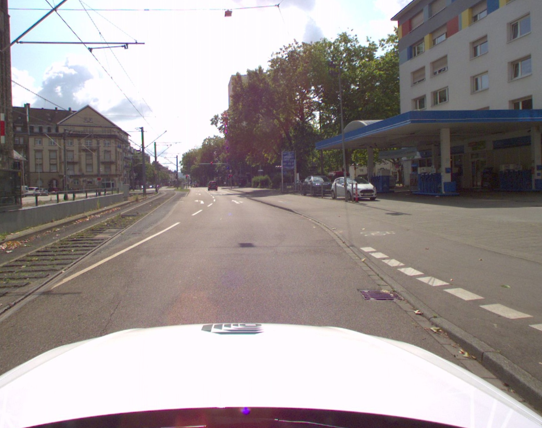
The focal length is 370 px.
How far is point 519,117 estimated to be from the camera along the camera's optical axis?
22.5m

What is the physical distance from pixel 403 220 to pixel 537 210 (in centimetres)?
607

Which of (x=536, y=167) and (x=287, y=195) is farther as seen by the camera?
(x=287, y=195)

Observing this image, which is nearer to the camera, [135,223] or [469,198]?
[135,223]

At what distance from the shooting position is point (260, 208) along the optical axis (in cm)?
2138

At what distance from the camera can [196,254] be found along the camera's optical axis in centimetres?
785

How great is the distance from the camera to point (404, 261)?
7322 mm

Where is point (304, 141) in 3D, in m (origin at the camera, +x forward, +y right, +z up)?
(50.06, 4.18, 9.81)

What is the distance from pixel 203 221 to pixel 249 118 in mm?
36743

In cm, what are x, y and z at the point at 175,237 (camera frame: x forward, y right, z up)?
(1007, -271, -65)

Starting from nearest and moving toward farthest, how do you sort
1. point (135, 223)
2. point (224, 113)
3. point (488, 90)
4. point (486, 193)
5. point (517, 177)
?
point (135, 223), point (486, 193), point (517, 177), point (488, 90), point (224, 113)

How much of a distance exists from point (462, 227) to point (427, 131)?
59.3ft

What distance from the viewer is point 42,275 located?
5.84 m

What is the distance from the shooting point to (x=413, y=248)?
27.4ft

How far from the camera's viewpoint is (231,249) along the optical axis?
8433mm

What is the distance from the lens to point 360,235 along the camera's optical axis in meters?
10.7

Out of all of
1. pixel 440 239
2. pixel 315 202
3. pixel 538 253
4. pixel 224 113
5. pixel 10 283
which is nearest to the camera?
pixel 10 283

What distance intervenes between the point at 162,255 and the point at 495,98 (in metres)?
31.0

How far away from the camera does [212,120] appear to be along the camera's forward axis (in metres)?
52.6

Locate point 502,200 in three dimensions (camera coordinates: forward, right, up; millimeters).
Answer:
(20772, 11810, 803)

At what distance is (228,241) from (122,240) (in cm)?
288

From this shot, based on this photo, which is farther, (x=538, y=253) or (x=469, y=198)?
(x=469, y=198)

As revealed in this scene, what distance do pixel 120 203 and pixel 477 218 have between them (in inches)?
820
